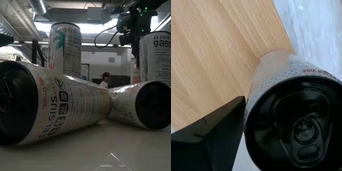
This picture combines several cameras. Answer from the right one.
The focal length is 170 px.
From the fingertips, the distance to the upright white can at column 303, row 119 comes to 1.3 in.
